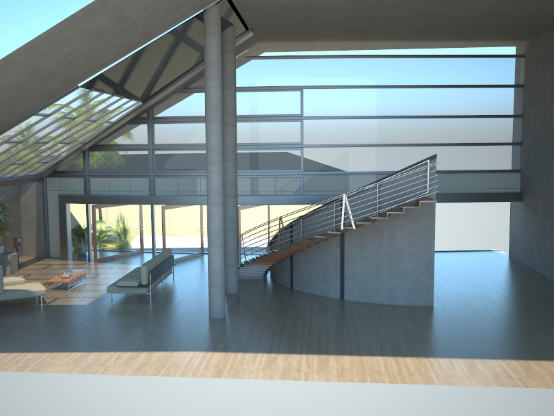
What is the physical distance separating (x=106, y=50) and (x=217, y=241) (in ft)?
15.4

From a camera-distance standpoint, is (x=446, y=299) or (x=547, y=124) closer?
(x=446, y=299)

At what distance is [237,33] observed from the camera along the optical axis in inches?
644

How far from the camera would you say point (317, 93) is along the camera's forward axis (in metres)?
19.4

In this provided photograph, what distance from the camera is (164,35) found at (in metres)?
13.2

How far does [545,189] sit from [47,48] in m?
14.3

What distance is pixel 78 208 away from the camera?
3893 centimetres

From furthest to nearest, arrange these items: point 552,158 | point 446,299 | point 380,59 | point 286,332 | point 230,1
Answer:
point 380,59
point 552,158
point 446,299
point 230,1
point 286,332

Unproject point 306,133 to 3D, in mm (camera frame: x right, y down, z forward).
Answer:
(931, -2385, 19536)

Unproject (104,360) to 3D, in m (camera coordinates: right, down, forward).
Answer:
(-3.14, 2.78, 10.98)

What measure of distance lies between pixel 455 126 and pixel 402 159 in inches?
79.2

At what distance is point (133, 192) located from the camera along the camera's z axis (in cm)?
2023

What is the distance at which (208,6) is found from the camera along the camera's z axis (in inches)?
513

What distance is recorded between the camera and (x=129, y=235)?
21.5 m

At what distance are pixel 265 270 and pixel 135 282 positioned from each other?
13.6ft

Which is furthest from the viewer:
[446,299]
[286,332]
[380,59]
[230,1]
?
[380,59]

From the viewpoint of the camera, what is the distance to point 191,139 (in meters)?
19.8

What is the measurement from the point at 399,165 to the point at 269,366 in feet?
35.7

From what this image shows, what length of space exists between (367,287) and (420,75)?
815cm

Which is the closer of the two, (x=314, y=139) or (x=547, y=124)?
(x=547, y=124)

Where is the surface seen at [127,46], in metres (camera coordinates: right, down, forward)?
(-3.15, -3.41, 12.67)

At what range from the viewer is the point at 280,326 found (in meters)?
13.1
